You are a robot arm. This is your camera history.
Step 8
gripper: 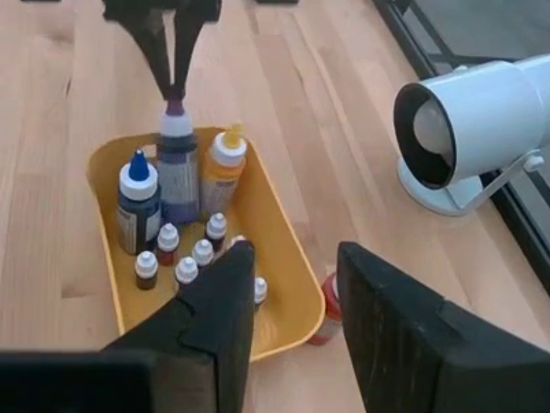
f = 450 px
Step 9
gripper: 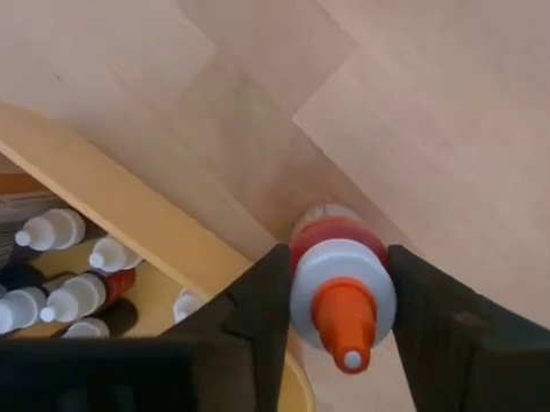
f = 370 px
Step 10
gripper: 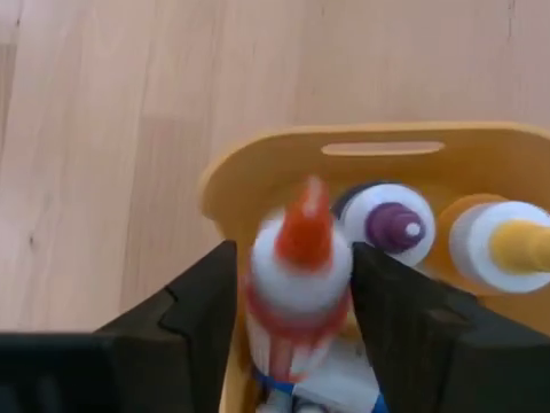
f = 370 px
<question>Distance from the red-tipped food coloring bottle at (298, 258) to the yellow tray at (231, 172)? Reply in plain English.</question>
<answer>Around 7.2 cm, point to point.</answer>
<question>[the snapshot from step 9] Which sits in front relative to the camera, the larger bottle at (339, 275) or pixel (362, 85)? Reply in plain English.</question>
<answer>The larger bottle at (339, 275) is in front.</answer>
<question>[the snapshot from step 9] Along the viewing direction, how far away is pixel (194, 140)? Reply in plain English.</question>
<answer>Approximately 19.0 cm.</answer>
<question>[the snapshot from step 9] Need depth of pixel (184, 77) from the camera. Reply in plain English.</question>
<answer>18.7 cm or so.</answer>
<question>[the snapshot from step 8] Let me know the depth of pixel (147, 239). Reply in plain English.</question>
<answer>36.3 cm or so.</answer>
